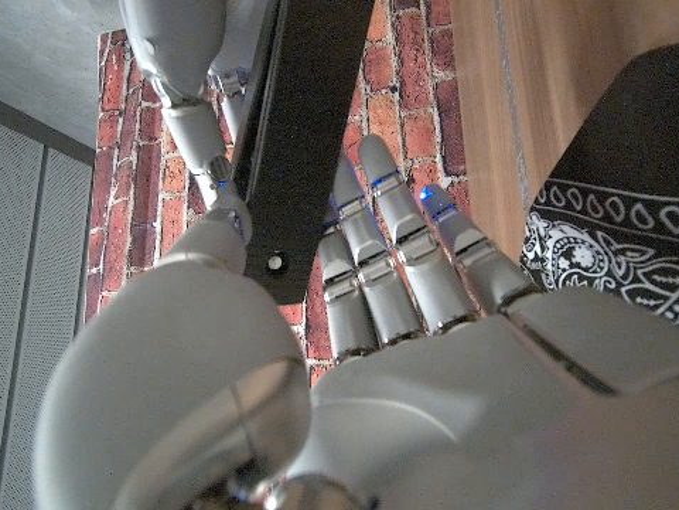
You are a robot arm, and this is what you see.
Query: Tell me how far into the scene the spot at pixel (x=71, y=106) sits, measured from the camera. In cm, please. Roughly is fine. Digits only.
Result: 122
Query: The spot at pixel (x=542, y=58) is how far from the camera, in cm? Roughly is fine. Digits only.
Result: 24
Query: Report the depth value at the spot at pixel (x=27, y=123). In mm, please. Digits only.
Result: 1265
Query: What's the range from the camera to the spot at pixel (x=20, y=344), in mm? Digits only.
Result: 1155
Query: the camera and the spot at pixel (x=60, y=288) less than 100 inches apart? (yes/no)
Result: yes
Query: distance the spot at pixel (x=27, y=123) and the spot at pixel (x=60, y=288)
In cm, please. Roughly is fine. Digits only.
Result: 60
